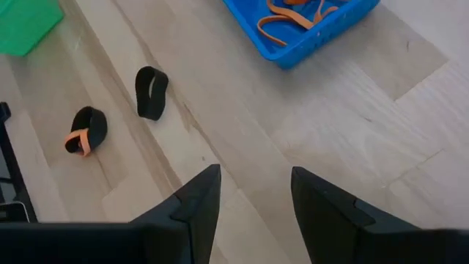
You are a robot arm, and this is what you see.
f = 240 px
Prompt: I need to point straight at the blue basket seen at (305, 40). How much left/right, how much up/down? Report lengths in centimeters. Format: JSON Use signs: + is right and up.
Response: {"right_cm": 3.5, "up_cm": 5.8}

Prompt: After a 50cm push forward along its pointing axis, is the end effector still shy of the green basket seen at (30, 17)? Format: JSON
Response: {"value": false}

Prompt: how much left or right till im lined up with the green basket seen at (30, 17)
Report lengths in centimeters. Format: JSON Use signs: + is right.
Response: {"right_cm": -26.5}

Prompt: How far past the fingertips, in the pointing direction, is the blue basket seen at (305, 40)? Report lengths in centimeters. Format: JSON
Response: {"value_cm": 7.1}

